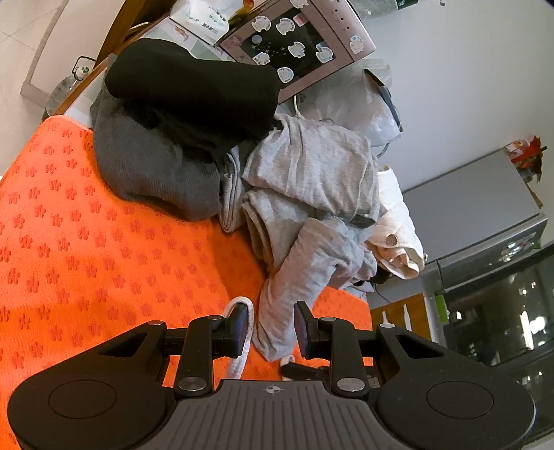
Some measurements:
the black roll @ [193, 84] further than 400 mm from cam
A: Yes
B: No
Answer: B
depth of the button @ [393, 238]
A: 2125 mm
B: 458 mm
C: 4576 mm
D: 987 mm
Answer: B
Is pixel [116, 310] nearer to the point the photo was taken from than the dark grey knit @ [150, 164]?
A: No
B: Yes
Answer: B
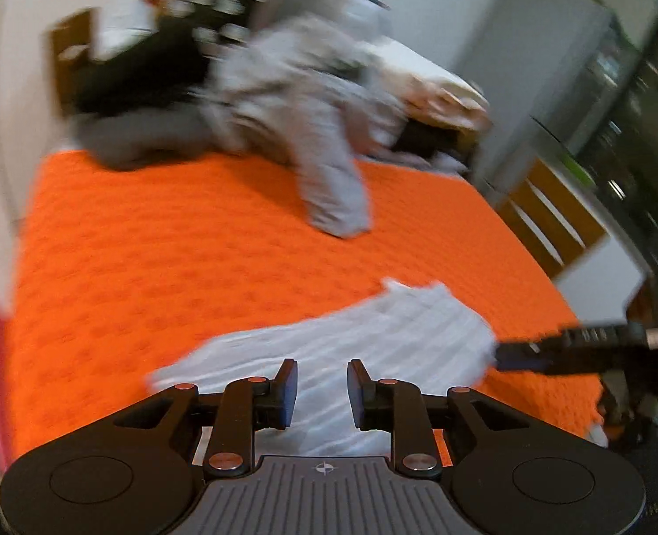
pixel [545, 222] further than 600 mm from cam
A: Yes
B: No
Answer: A
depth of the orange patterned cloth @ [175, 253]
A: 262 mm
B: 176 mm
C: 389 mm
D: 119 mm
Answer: A
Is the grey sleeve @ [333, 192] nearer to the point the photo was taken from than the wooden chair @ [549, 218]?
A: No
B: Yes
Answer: B
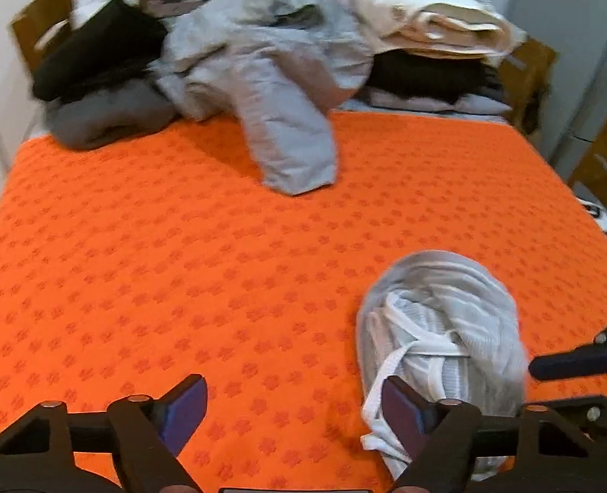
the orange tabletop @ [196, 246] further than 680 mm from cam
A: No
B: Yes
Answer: A
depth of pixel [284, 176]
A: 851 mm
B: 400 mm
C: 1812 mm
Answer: B
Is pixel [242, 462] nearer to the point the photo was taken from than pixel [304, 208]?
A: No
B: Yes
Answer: B
